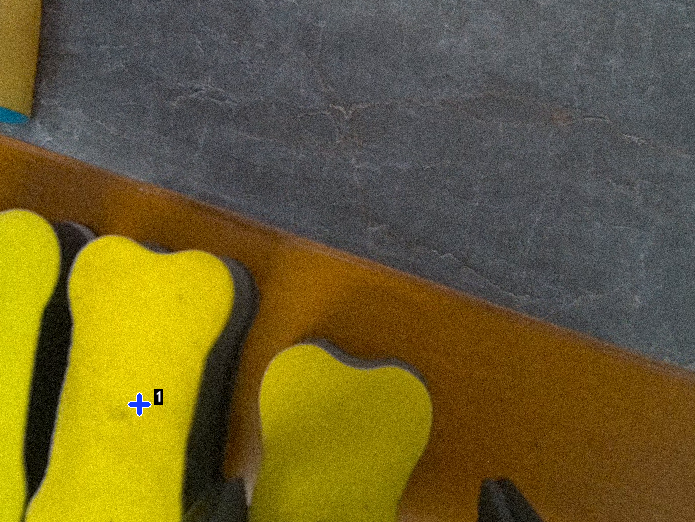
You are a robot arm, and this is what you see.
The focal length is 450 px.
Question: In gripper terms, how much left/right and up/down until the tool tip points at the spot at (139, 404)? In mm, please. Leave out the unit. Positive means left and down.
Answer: [49, -17]

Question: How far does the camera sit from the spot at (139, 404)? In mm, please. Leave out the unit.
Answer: 98

